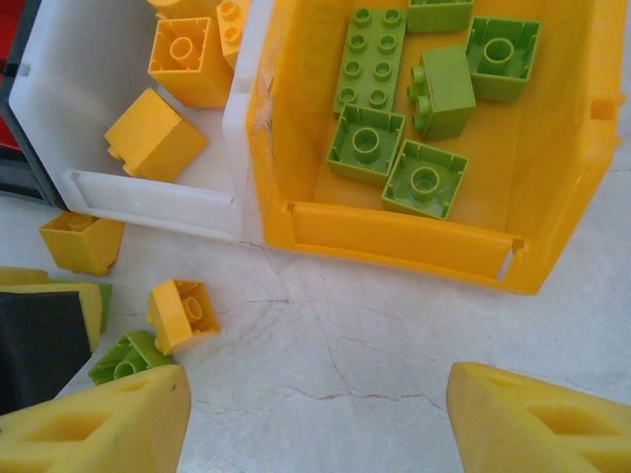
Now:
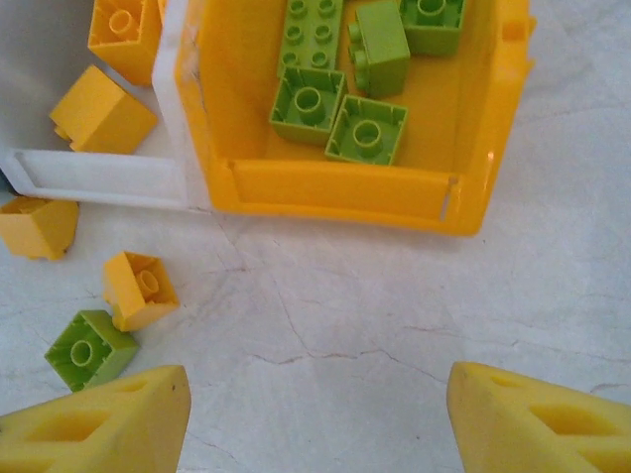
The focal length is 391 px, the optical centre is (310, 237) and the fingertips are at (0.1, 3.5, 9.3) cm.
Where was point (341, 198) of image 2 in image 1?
[399, 248]
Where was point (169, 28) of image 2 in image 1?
[241, 71]
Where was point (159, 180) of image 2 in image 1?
[213, 213]
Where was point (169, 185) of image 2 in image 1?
[223, 218]
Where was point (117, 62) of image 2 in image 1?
[172, 85]
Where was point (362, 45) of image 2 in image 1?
[426, 90]
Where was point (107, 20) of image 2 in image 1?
[168, 46]
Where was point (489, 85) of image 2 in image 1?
[572, 161]
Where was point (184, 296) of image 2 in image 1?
[226, 323]
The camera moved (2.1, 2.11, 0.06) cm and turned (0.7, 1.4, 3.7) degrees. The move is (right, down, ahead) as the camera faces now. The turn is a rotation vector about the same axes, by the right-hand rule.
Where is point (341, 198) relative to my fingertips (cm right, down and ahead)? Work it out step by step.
Match in image 1: (399, 248)
Lens distortion: small
Corrected for the turn = (399, 248) rotated by (-0.7, -1.4, -3.7) degrees = (390, 247)
Shift in x = 390 - 341 = 49 px
Pixels from centre = 390 - 310 = 80 px
Depth = (focal length * move right - pixels from centre * move ahead) / shift = (391 * 2.1 - 80 * 0.06) / 49 = (821.1 - 4.8) / 49 = 816.3 / 49 = 16.7 cm
Right of the camera = (x - centre x) * depth / focal length = (341 - 310) * 16.7 / 391 = 1.3 cm
Down from the camera = (y - centre y) * depth / focal length = (198 - 237) * 16.7 / 391 = -1.7 cm
From the fingertips = (right, down, depth) - fingertips = (1.3, -1.7, 16.7) - (0.1, 3.5, 9.3) = (1.2, -5.2, 7.4) cm
If I closed now, would that point be between the fingertips? no
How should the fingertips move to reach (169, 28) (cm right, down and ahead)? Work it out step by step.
Match in image 1: (241, 71)
Lens distortion: small
Corrected for the turn = (241, 71) rotated by (-0.7, -1.4, -3.7) degrees = (221, 81)
Shift in y = 81 - 28 = 53 px
Pixels from centre = 81 - 237 = -156 px
Depth = (focal length * move down - pixels from centre * move ahead) / shift = (391 * 2.11 - (-156) * 0.06) / 53 = (825.01 - (-9.36)) / 53 = 834.37 / 53 = 15.7 cm
Right of the camera ~ -5.8 cm
Down from the camera ~ -8.5 cm
From the fingertips = (right, down, depth) - fingertips = (-5.8, -8.5, 15.7) - (0.1, 3.5, 9.3) = (-5.9, -12.0, 6.4) cm
If I closed now, would that point be between the fingertips? no
